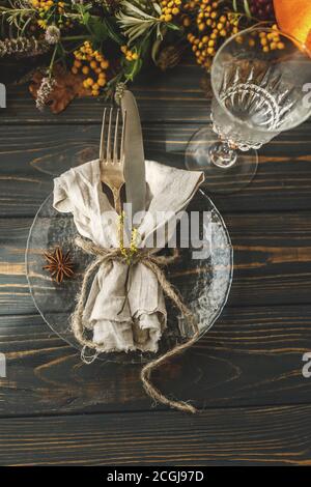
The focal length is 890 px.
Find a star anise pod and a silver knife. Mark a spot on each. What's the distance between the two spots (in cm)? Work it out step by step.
Star anise pod: at (59, 264), depth ~ 89.8 cm
Silver knife: at (134, 155), depth ~ 90.0 cm
Gap across the image ~ 13.3 cm
Depth gap = 90.0 - 89.8 = 0.2 cm
Straight-line distance = sqrt(gap across the image**2 + depth gap**2) = sqrt(13.3**2 + 0.2**2) = 13.3 cm
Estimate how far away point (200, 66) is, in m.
0.98
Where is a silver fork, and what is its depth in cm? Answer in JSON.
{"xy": [113, 153], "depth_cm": 90.5}
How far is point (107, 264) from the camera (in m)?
0.88
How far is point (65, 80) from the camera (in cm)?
96.1
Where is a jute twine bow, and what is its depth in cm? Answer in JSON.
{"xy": [167, 290], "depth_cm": 88.2}
